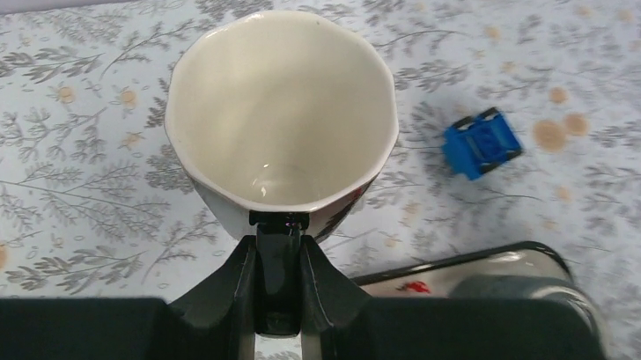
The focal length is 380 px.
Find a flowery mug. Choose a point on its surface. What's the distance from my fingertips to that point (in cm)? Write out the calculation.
Where the fingertips would meet: at (281, 238), depth: about 14.9 cm
Flowery mug: at (283, 125), depth: about 18.1 cm
Ahead = object depth - fingertip depth = 18.1 - 14.9 = 3.2 cm
Right of the fingertips: about 0.1 cm
Down from the fingertips: about -5.0 cm
Straight-line distance = sqrt(ahead^2 + right^2 + down^2) = sqrt(3.2^2 + 0.1^2 + (-5.0)^2) = 5.9 cm
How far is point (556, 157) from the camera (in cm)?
41.6
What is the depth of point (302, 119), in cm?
17.8
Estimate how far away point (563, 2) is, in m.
0.472
